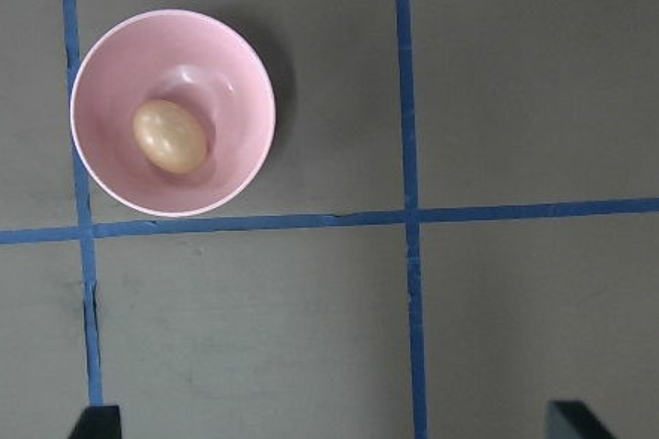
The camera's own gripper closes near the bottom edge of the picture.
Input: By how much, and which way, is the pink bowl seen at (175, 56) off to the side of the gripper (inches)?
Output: Left 3.2 inches
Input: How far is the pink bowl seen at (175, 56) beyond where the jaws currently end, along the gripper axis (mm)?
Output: 339 millimeters
